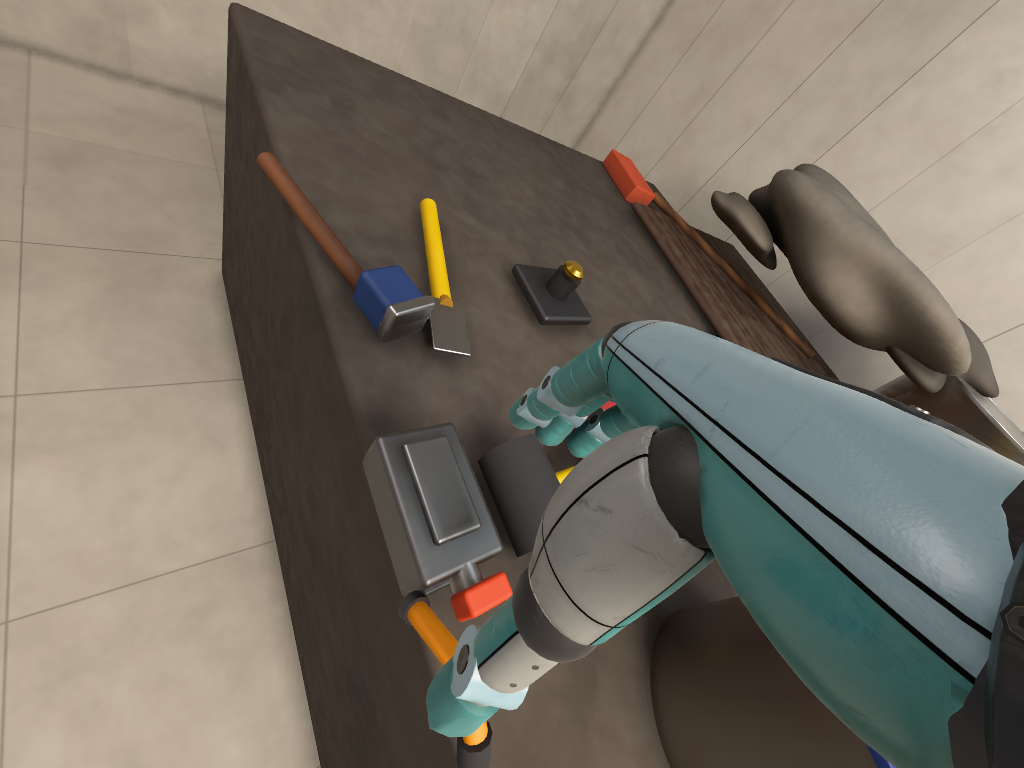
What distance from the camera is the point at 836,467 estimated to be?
2.27 inches

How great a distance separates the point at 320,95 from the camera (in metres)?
0.73

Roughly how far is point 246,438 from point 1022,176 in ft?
8.01

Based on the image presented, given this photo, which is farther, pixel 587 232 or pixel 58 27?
pixel 58 27

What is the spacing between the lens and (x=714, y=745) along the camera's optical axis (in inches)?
14.40

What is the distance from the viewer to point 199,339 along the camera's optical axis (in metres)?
1.09

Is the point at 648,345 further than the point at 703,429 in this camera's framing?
Yes

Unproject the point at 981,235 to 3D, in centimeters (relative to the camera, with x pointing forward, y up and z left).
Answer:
(133.3, 49.7, -157.0)

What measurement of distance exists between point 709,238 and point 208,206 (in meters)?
1.80

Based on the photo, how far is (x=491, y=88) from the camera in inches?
79.91

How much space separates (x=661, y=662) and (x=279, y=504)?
0.77m

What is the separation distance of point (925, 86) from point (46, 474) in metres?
2.74

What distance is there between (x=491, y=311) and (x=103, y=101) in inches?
68.23

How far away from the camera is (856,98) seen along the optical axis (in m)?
1.53

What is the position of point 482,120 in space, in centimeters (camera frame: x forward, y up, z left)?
(108.1, 71.5, 8.0)

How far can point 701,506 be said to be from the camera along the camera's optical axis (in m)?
0.08

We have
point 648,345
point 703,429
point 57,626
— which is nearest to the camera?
point 703,429

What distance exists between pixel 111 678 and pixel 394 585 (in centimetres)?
74.3

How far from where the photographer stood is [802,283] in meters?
1.08

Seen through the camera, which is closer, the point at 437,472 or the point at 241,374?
the point at 437,472

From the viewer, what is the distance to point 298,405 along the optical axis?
62.7cm

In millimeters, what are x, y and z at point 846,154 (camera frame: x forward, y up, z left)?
(1570, 904, -1318)

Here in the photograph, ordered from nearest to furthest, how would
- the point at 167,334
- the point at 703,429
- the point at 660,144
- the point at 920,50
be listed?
the point at 703,429
the point at 167,334
the point at 920,50
the point at 660,144
